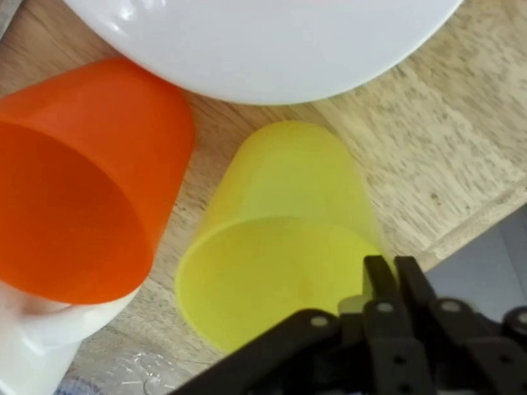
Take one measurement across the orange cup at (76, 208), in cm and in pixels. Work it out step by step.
Real size: about 7.8 cm
Endpoints: (30, 87), (112, 299)
Size in the image = sqrt((112 - 30)^2 + (299 - 87)^2) = 227 px
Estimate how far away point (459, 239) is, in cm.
24.1
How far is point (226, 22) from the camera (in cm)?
17.6
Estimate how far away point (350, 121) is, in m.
0.206
